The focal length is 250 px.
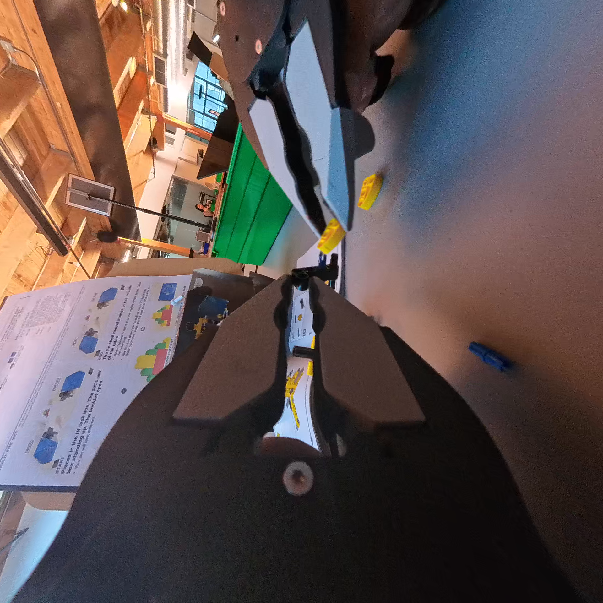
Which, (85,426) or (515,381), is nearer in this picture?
(515,381)

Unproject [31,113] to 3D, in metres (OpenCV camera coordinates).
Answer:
(-3.832, -2.676, 3.596)

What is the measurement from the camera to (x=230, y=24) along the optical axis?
15.5 cm

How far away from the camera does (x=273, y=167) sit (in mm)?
179

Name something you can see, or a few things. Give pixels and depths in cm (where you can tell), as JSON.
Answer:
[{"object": "small black lego assembly", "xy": [314, 271]}, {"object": "printed sheet", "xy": [81, 359], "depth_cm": 35.8}]

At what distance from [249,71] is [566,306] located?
0.663 ft

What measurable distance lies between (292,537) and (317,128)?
16.8cm

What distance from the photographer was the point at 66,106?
11.700 feet

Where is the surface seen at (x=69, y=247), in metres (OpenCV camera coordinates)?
(-4.146, -0.975, 4.529)

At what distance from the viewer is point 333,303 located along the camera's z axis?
108 mm

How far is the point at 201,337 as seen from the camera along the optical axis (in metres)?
0.090

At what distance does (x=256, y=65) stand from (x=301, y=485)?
20.9 cm

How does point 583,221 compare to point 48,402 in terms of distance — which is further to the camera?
point 48,402

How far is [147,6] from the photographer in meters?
4.849

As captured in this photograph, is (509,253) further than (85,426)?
No

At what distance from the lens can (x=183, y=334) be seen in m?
0.268

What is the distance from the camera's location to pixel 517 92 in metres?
0.112

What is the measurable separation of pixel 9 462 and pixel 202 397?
1.425 feet
